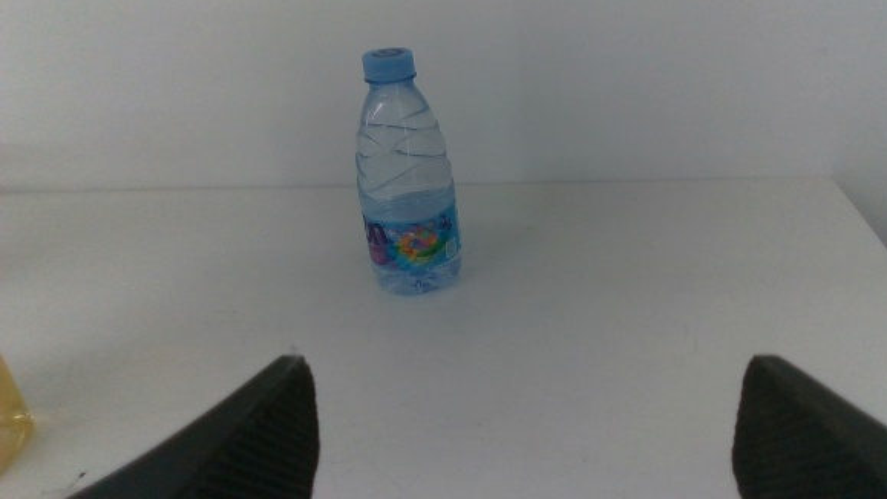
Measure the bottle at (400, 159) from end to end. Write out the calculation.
Physical span ~ 16.5 cm
Endpoints: (382, 49), (423, 292)
Apparent span = sqrt((423 - 382)**2 + (292 - 49)**2) = 246 px
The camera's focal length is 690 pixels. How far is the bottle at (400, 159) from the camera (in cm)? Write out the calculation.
Distance = focal length * physical span / apparent span = 690 * 16.5 / 246 = 46.3 cm
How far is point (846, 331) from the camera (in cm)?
41.8
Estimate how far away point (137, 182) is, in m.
0.70
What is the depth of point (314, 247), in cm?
56.5
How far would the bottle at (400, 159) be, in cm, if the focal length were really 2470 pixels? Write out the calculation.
Distance = focal length * physical span / apparent span = 2470 * 16.5 / 246 = 165.7 cm
